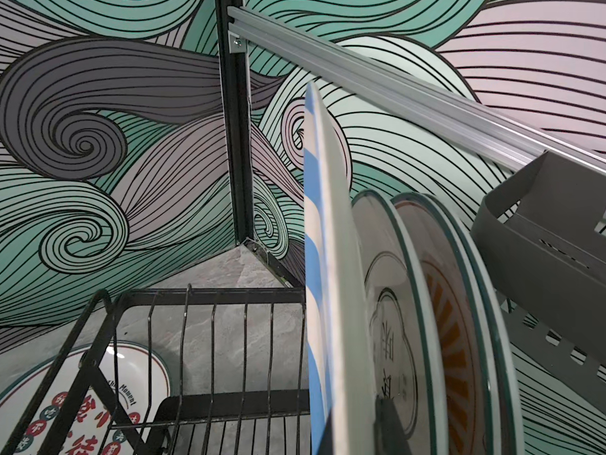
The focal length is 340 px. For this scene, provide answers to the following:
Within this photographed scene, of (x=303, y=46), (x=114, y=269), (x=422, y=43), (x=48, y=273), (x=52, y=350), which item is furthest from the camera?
(x=114, y=269)

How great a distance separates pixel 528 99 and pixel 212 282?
554mm

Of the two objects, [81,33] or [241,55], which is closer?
[81,33]

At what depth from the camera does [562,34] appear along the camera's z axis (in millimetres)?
227

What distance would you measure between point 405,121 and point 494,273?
243 millimetres

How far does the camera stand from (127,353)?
53.3cm

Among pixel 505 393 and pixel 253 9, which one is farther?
pixel 253 9

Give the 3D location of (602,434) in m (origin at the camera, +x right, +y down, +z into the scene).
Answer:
(0.304, 0.199, 0.304)

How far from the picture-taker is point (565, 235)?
23.7 centimetres

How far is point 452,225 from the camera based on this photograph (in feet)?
0.519

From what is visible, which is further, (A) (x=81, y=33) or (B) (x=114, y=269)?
(B) (x=114, y=269)

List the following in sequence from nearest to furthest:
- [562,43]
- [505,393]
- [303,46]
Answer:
[505,393]
[562,43]
[303,46]

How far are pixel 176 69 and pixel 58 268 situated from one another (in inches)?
13.19

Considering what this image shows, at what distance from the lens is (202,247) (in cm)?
74.1

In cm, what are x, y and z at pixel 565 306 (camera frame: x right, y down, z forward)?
(12.4, 3.5, 14.4)

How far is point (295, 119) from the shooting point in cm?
52.8

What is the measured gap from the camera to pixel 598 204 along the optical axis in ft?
0.695

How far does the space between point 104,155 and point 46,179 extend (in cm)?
7.2

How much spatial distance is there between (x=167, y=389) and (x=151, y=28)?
451mm

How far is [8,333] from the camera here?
0.599m

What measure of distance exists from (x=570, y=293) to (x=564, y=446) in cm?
32.9

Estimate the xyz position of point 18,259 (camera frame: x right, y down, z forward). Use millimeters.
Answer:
(-387, 41, 557)

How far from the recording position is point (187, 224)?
2.268ft
